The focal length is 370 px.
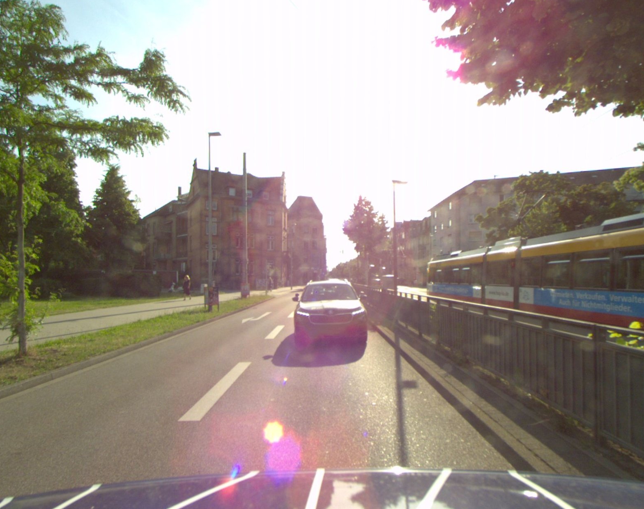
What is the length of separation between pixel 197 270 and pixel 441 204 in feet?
148

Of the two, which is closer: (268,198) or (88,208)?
(88,208)

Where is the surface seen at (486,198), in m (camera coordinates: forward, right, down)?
(61.13, 26.53, -8.83)

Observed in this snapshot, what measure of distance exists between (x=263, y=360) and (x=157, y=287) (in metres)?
24.0

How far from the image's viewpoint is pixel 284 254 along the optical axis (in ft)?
190

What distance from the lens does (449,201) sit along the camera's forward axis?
66753 millimetres

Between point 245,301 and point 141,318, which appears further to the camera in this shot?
point 245,301

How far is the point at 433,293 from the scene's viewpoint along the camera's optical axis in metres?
28.6

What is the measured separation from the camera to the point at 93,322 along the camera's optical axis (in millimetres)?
13426

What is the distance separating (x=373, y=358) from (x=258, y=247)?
154ft

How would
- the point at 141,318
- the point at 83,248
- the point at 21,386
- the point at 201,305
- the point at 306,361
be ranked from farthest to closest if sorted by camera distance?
1. the point at 83,248
2. the point at 201,305
3. the point at 141,318
4. the point at 306,361
5. the point at 21,386

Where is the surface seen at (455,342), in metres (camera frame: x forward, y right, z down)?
(5.94, 2.15, 1.42)

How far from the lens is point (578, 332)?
12.0 metres

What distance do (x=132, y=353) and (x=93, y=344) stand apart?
4.79 ft

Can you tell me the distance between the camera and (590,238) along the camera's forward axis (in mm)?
12249

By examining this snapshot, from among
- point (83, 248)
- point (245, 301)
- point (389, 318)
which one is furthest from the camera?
point (83, 248)

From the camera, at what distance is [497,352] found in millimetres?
4511

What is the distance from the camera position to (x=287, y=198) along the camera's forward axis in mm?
61841

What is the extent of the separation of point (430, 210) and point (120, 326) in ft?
239

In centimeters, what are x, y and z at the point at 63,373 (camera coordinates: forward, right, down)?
(662, -469, 216)

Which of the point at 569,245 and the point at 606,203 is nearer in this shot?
the point at 569,245

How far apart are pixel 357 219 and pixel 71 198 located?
870 inches

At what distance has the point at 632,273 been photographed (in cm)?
1310
